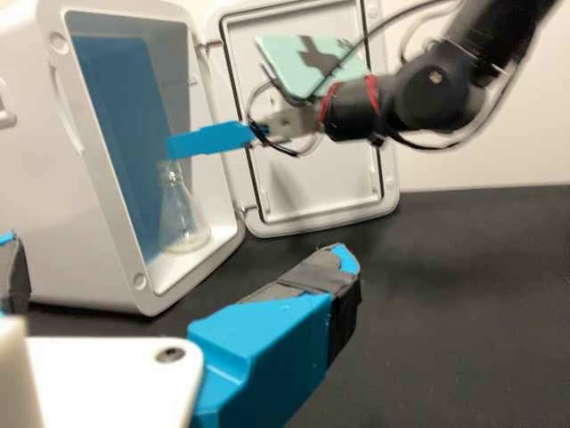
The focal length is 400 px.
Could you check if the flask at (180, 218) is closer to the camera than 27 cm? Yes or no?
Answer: No.
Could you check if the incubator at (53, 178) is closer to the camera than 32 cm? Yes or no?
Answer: No.
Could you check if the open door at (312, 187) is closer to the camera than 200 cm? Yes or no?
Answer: Yes.
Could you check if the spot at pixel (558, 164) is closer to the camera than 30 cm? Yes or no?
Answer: No.
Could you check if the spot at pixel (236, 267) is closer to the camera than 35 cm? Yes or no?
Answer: No.
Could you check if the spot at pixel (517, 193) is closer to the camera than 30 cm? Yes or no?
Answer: No.
